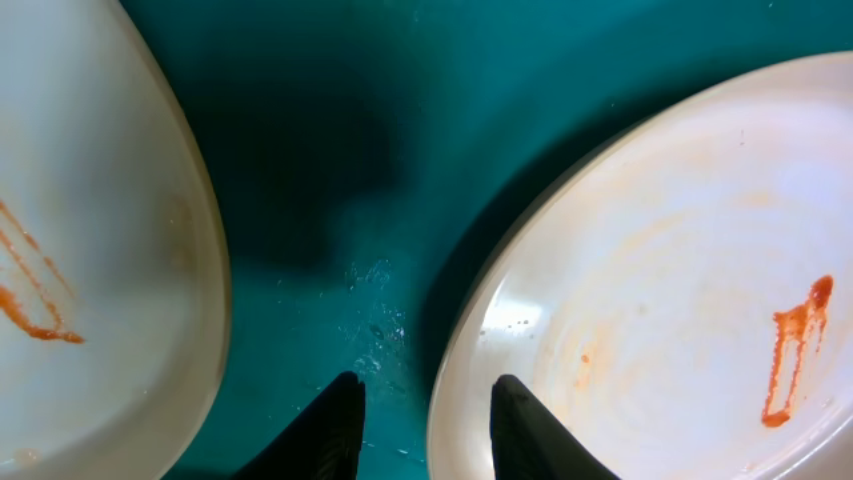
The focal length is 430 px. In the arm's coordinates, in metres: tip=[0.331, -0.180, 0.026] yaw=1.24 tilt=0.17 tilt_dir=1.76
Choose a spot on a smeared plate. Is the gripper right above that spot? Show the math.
Smeared plate: at (667, 294)
Spot straight below the gripper: (410, 323)
Error right in the picture ~ 0.078 m
Error up in the picture ~ 0.004 m
Picture right, in the arm's axes = (cos(yaw), sin(yaw)) = (cos(1.24), sin(1.24)) = (0.325, 0.946)
Picture up, in the arm's axes = (-sin(yaw), cos(yaw)) = (-0.946, 0.325)
Move = error right * picture right + error up * picture up = 0.078 * (0.325, 0.946) + 0.004 * (-0.946, 0.325) = (0.022, 0.075) m
Target = tip + move = (0.331, -0.180) + (0.022, 0.075) = (0.353, -0.105) m
Length of the move = sqrt(0.022**2 + 0.075**2) = 0.078 m
Lined up (within 0.02 m)? 0.078 >= 0.02, so no
